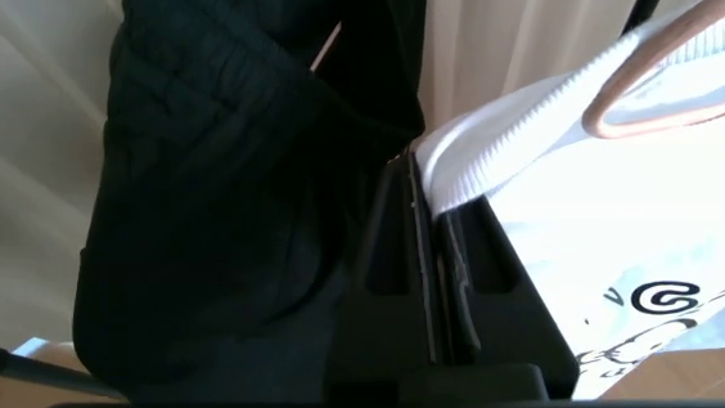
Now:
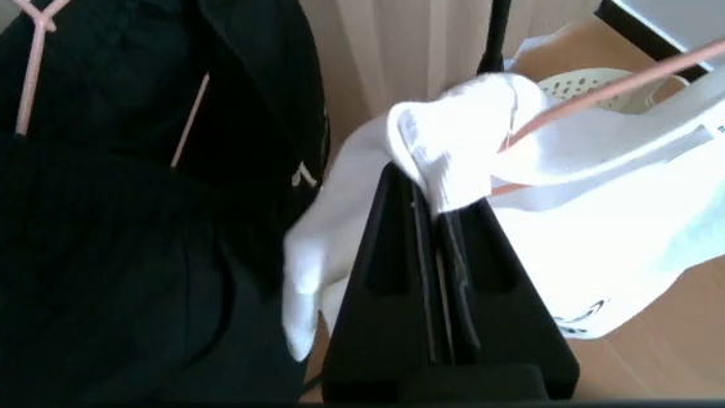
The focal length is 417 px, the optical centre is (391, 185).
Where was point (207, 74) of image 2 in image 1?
[339, 23]
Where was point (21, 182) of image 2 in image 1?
[178, 35]
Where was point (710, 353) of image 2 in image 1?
out of view
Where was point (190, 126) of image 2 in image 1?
[314, 70]
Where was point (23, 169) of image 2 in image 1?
[185, 21]
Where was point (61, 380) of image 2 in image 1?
[147, 287]
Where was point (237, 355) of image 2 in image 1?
[321, 323]
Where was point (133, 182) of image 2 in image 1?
[280, 76]
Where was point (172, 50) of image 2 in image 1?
out of view
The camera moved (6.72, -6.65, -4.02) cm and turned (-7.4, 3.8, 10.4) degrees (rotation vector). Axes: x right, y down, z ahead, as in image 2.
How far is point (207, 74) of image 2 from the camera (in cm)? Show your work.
Same point in image 1: (339, 23)
Lens distortion: small
Corrected for the turn = (339, 23) rotated by (7.4, -3.8, -10.4) degrees = (271, -29)
Shift in y = -29 - 74 = -103 px
Pixels from centre = -29 - 185 = -214 px
Depth = (focal length * move down - pixels from centre * move ahead) / shift = (417 * (-6.65) - (-214) * (-4.02)) / (-103) = (-2773.05 - 860.28) / (-103) = -3633.33 / (-103) = 35.3 cm
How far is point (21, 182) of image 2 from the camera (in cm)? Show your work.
Same point in image 1: (178, 35)
Lens distortion: small
Corrected for the turn = (178, 35) rotated by (7.4, -3.8, -10.4) degrees = (98, 12)
Shift in y = 12 - 182 = -170 px
Pixels from centre = 12 - 185 = -173 px
Depth = (focal length * move down - pixels from centre * move ahead) / shift = (417 * (-6.65) - (-173) * (-4.02)) / (-170) = (-2773.05 - 695.46) / (-170) = -3468.51 / (-170) = 20.4 cm
